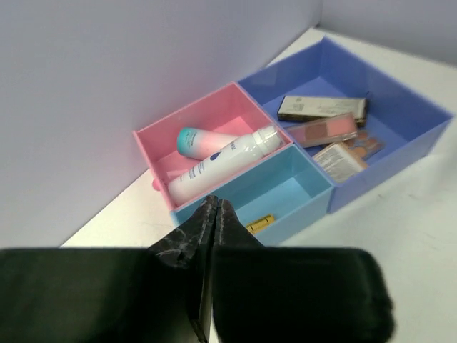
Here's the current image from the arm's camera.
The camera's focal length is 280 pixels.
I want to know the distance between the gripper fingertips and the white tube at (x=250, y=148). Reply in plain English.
Around 0.191 m to the white tube at (x=250, y=148).
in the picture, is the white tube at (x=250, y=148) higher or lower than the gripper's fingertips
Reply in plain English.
The white tube at (x=250, y=148) is higher in the picture.
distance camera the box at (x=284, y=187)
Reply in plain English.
Looks like 0.383 m.
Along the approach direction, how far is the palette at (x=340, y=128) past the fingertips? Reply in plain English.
Looks like 0.207 m.
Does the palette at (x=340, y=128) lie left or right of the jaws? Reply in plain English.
Right.
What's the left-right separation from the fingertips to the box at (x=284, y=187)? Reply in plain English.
It's 0.081 m to the right.
